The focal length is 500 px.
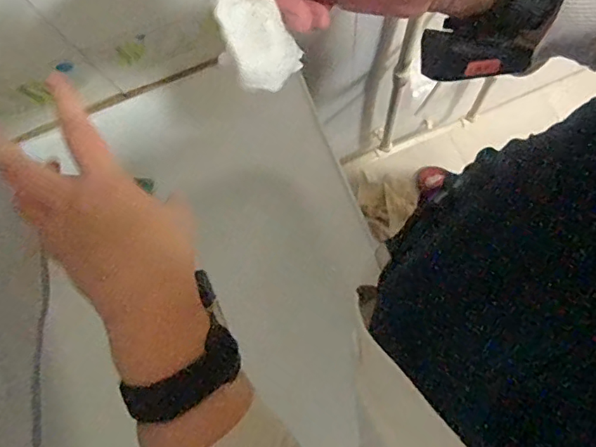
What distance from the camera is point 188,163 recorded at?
57.9cm

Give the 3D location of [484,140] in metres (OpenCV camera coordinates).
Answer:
(0.538, -0.243, 1.405)

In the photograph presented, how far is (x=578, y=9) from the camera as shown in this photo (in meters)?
0.27

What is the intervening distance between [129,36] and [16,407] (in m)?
0.34

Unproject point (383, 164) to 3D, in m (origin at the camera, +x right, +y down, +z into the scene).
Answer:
(0.245, -0.174, 1.408)

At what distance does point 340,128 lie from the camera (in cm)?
122.7

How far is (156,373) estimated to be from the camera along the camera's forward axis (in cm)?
29.4

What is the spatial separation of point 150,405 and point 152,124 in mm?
356

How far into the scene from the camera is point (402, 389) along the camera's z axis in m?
0.25

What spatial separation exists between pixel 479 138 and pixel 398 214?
330mm

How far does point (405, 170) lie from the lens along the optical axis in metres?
1.42

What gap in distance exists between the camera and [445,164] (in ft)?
4.68

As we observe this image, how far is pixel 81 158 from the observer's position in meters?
0.31

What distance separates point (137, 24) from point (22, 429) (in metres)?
0.36

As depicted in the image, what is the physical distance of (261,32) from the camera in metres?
0.23

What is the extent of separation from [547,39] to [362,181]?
1.12 m

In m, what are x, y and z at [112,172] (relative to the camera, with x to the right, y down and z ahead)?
(-0.120, -0.034, 0.319)

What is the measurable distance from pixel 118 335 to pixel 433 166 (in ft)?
4.10
